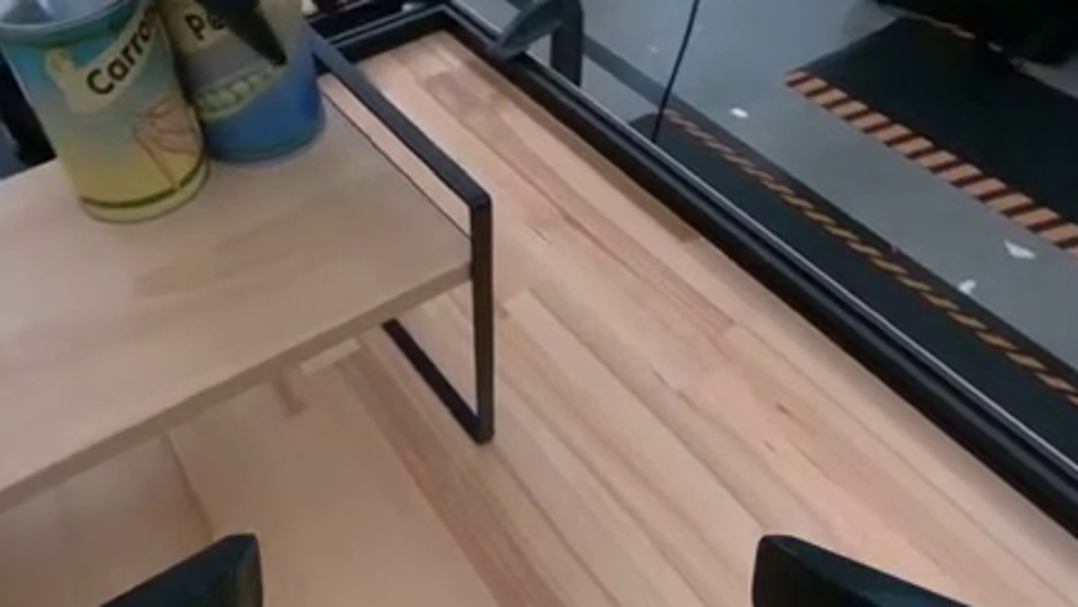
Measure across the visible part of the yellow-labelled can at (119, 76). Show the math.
True size ≈ 6.4 cm
Opposite edges: (40, 118), (170, 50)
Apparent size = √((170 - 40)² + (118 - 50)²) = 147 px
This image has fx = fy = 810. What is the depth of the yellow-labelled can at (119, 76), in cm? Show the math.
Distance = focal length × true size / apparent size = 810 × 6.4 / 147 = 35.3 cm
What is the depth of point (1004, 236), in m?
1.75
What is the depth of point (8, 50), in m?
0.33
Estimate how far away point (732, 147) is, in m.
2.00
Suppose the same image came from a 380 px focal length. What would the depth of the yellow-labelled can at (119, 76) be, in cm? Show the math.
Distance = focal length × true size / apparent size = 380 × 6.4 / 147 = 16.5 cm
